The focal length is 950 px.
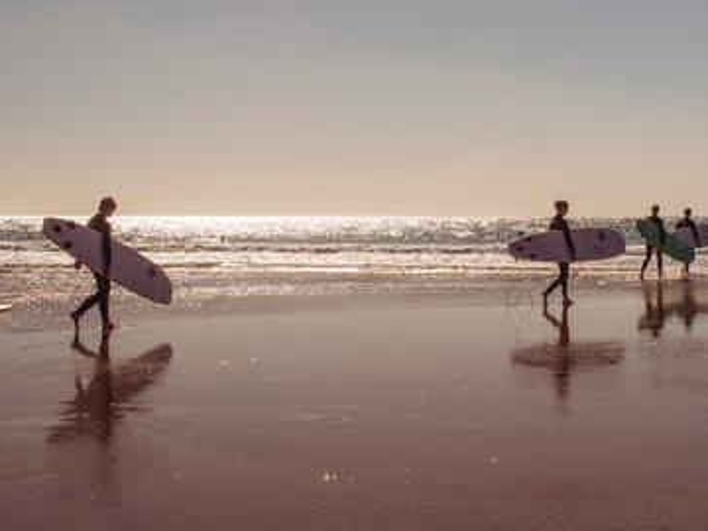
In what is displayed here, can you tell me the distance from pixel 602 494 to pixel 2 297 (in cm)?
1944

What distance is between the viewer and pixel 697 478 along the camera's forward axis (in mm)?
6509

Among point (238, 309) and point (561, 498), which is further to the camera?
point (238, 309)

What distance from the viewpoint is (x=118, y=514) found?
6.09m

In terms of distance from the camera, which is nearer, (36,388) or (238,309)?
(36,388)

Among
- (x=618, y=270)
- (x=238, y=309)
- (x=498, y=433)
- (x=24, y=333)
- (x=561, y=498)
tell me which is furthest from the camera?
(x=618, y=270)

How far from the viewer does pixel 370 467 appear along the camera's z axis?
7.07 metres

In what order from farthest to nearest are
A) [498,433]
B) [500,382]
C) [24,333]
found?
[24,333]
[500,382]
[498,433]

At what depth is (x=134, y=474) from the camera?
701 centimetres

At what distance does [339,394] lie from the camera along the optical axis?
32.7 ft

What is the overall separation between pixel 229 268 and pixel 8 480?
29103 mm

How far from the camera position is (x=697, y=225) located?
30.6m

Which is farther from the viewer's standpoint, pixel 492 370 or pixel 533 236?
pixel 533 236

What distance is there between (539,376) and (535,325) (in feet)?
17.6

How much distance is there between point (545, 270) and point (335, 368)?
23.4m

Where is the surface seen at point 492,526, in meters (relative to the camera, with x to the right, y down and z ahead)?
(0.83, 1.55, 5.68)

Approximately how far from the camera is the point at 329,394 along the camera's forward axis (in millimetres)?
9983

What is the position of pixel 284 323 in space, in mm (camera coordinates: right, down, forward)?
(-1185, 996, 16679)

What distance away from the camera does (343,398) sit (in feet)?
32.0

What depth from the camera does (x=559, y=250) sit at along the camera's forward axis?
19.3 metres

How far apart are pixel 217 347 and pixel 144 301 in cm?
812

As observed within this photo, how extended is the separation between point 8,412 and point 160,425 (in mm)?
1738

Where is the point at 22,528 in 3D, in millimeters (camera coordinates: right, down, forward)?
(-1935, 1539, 5891)
